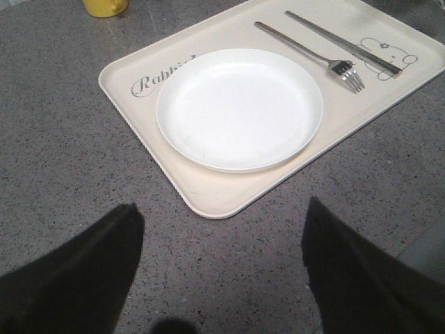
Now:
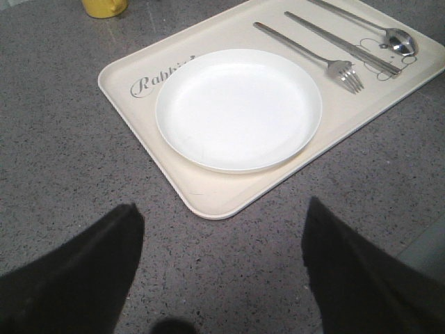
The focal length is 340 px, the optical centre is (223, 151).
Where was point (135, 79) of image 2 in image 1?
[135, 79]
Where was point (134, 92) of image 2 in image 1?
[135, 92]
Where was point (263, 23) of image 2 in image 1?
[264, 22]
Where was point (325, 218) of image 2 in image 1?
on the gripper
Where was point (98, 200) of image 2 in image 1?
[99, 199]
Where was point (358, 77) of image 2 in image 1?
[359, 77]
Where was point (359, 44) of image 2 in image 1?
[359, 43]
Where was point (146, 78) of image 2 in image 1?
[147, 78]
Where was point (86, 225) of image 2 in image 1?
[87, 224]
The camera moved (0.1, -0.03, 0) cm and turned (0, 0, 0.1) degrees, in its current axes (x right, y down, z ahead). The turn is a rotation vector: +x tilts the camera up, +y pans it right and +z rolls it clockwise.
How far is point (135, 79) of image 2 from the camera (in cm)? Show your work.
Match in image 1: (135, 79)
Lens distortion: small
Without the rotation = (135, 79) rotated by (0, 0, -0.1) degrees = (135, 79)
Shift in x = 135 - 135 = 0 px, too small to triangulate
Depth ≈ 43.6 cm
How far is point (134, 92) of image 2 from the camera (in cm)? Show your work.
Match in image 1: (135, 92)
Lens distortion: small
Without the rotation = (135, 92) rotated by (0, 0, -0.1) degrees = (135, 92)
Shift in x = 135 - 134 = 1 px, too small to triangulate
Depth ≈ 42.2 cm
